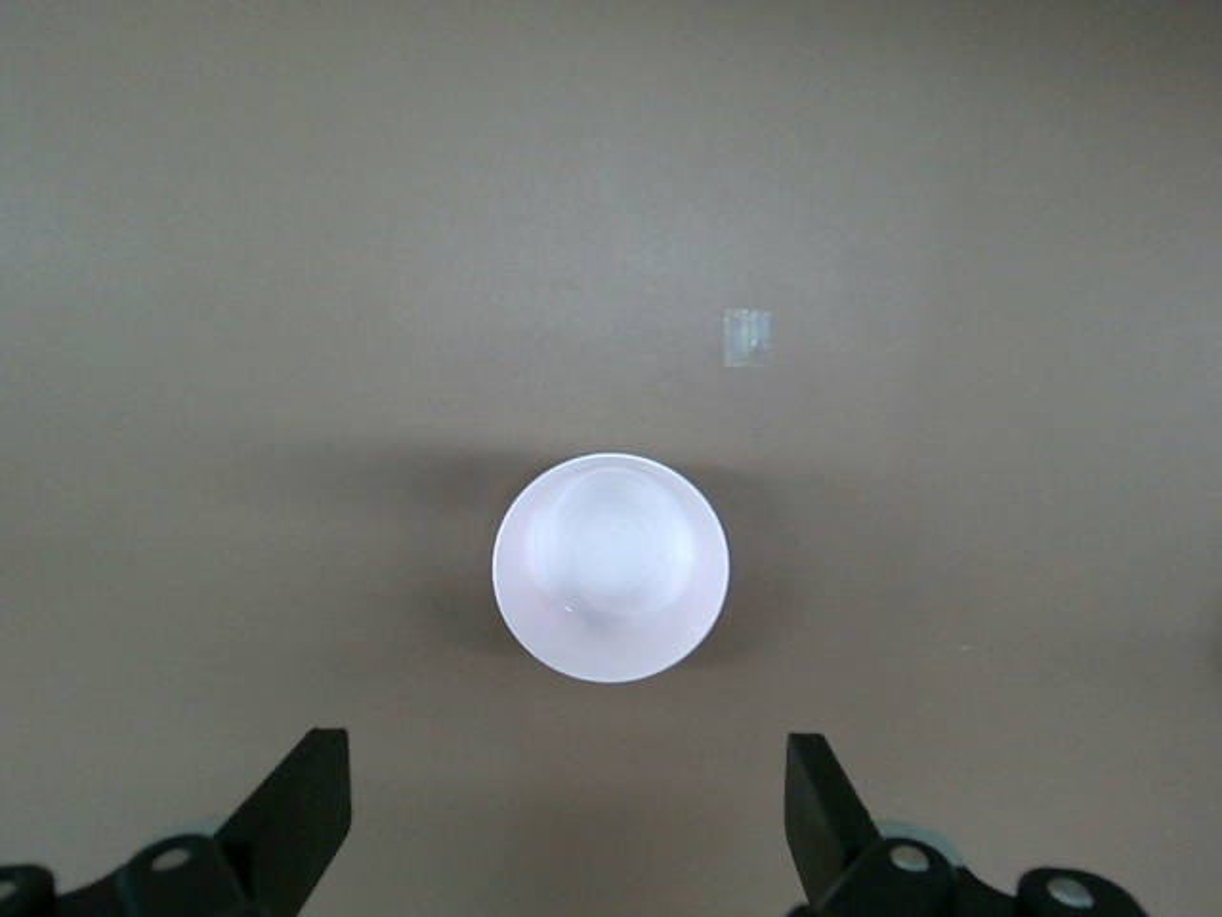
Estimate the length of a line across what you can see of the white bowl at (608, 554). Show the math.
True size ≈ 12.1 cm
Edges: (493, 567), (728, 567)
Apparent size = 728 − 493 = 235 px
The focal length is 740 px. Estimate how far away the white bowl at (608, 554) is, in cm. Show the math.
Depth = focal length × true size ÷ apparent size = 740 × 12.1 ÷ 235 = 38.1 cm
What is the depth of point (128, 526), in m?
0.41
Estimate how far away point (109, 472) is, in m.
0.41
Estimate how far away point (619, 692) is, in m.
0.43
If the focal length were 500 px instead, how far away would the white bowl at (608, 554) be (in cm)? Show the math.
Depth = focal length × true size ÷ apparent size = 500 × 12.1 ÷ 235 = 25.7 cm
